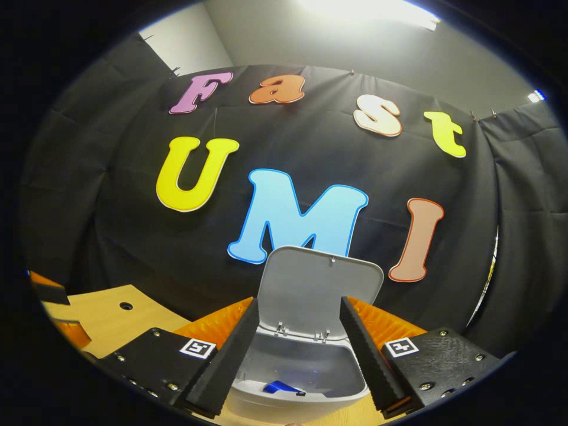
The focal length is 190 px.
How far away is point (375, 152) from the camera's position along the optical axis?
51.3 cm

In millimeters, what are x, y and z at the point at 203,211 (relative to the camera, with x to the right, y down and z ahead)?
(-250, -7, 543)

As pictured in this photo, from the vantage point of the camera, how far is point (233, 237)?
51.9 centimetres

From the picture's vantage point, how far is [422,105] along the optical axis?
528 millimetres

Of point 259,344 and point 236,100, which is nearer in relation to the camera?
point 259,344

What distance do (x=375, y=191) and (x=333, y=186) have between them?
4.99 inches

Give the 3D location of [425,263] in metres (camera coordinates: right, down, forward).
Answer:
(0.452, 0.183, 0.455)

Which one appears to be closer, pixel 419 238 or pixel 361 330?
pixel 361 330

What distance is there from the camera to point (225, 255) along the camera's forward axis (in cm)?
51.8

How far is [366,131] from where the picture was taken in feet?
1.744

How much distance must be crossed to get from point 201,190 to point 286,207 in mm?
276

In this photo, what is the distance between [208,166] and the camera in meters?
0.558

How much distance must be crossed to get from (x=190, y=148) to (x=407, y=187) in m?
0.746

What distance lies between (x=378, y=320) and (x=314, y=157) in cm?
51.3

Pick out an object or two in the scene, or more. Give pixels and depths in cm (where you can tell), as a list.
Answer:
- bin (297, 384)
- lid (320, 290): 25.6 cm

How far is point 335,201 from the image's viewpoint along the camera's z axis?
0.488m

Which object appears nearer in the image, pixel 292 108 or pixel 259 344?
pixel 259 344

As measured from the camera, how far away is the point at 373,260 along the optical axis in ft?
1.543
